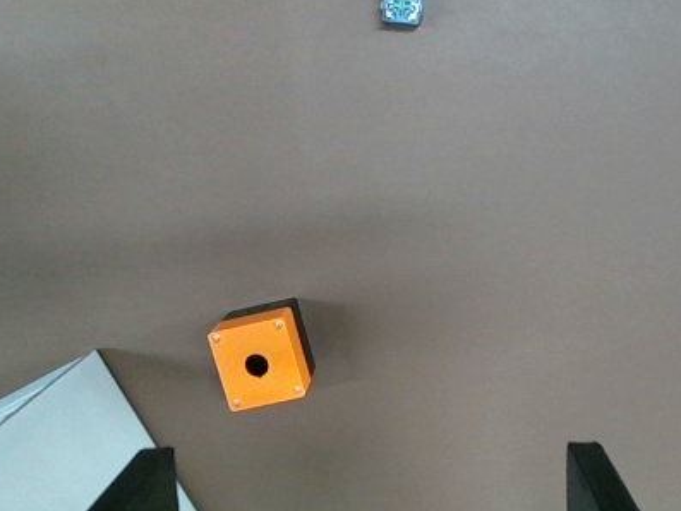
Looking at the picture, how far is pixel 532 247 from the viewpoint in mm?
618

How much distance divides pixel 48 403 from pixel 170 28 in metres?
0.343

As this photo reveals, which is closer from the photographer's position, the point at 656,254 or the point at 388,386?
the point at 656,254

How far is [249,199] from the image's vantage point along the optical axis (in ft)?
2.108

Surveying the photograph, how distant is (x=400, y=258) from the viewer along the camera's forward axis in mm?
637

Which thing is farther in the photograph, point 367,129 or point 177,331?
point 177,331

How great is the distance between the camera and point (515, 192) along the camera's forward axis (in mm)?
608

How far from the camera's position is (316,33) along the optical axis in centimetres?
59.7

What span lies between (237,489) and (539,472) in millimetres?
312

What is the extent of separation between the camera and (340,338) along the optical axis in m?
0.664

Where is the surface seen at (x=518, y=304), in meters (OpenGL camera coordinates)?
(0.173, -0.047, -0.633)

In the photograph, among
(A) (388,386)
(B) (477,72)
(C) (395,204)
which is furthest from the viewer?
(A) (388,386)

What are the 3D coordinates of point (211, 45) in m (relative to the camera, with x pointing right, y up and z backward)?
(-0.117, 0.193, -0.612)

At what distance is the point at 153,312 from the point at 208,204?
0.407 ft

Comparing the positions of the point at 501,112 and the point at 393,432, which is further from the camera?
the point at 393,432

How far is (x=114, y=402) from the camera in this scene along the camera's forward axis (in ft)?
2.226

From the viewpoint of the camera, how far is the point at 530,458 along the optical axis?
670 mm

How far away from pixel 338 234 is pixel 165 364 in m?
0.222

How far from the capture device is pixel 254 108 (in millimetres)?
621

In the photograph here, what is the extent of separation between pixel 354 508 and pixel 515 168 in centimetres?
38.8

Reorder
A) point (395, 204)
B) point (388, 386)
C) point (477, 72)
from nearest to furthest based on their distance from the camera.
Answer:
point (477, 72)
point (395, 204)
point (388, 386)

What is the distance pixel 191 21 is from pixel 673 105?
1.467 ft

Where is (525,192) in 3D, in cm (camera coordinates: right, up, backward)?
(17.4, 5.9, -60.7)
